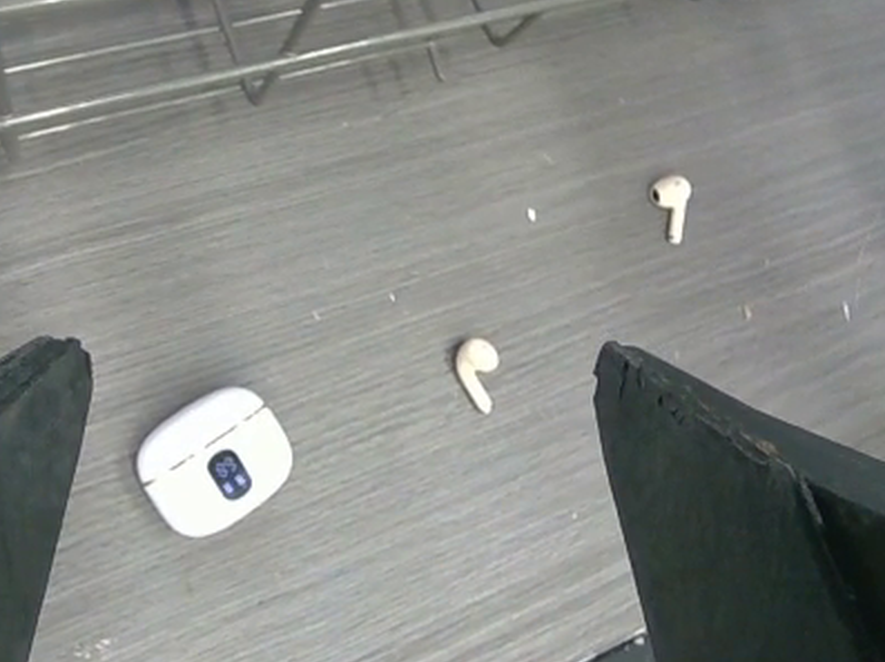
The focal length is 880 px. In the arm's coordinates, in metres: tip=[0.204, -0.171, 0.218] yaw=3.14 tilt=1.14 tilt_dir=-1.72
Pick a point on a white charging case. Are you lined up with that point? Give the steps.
White charging case: pixel (217, 458)
Spot straight below the gripper: (194, 418)
Error right in the image ≈ 0.008 m
Error up in the image ≈ -0.014 m
Image right, in the arm's axes = (cos(yaw), sin(yaw)) = (cos(3.14), sin(3.14)) = (-1.000, 0.002)
Image up, in the arm's axes = (-sin(yaw), cos(yaw)) = (-0.002, -1.000)
Move = error right * image right + error up * image up = 0.008 * (-1.000, 0.002) + (-0.014) * (-0.002, -1.000) = (-0.008, 0.014) m
Goal = tip + move = (0.204, -0.171) + (-0.008, 0.014) = (0.196, -0.157) m
Length of the move = sqrt((-0.008)^2 + 0.014^2) = 0.016 m
Lined up (within 0.02 m)? 0.016 < 0.02, so yes
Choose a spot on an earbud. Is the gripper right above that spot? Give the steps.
Earbud: pixel (475, 357)
Spot straight below the gripper: (194, 418)
Error right in the image ≈ 0.117 m
Error up in the image ≈ 0.028 m
Image right, in the arm's axes = (cos(yaw), sin(yaw)) = (cos(3.14), sin(3.14)) = (-1.000, 0.002)
Image up, in the arm's axes = (-sin(yaw), cos(yaw)) = (-0.002, -1.000)
Move = error right * image right + error up * image up = 0.117 * (-1.000, 0.002) + 0.028 * (-0.002, -1.000) = (-0.117, -0.028) m
Goal = tip + move = (0.204, -0.171) + (-0.117, -0.028) = (0.087, -0.199) m
Length of the move = sqrt((-0.117)^2 + (-0.028)^2) = 0.120 m
Lined up (within 0.02 m)? 0.120 >= 0.02, so no
